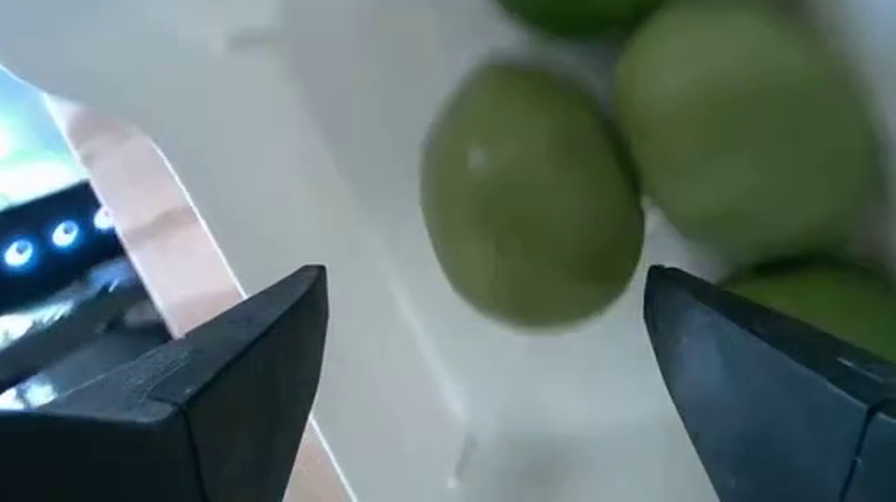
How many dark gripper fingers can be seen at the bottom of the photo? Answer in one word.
Two
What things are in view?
Several round green fruits in a white container, two dark gripper fingers, and a dark object with glowing bluish-white lights at the left.
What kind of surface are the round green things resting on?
A smooth white surface
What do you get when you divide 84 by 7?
Dividing 84 by 7 gives 12.
What's the offset between my fingertips and the green lime located at (530, 194), per axis of my own frame (cm)? Tell me briefly.
Looks like 0.9 centimetres right, 1.5 centimetres up and 1.3 centimetres forward.
